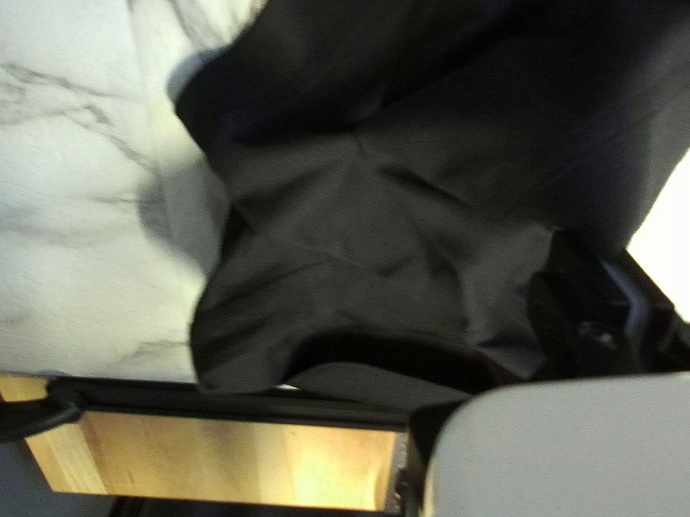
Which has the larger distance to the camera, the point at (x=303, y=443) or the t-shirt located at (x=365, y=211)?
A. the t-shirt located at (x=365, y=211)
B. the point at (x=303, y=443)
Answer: B
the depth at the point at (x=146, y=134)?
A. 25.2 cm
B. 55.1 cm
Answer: A
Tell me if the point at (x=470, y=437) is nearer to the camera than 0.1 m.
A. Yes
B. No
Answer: A
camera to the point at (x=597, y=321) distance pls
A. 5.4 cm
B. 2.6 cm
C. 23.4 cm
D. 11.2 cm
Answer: D
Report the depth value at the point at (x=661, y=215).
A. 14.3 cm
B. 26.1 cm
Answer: B
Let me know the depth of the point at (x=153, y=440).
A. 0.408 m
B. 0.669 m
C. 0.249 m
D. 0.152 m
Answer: A
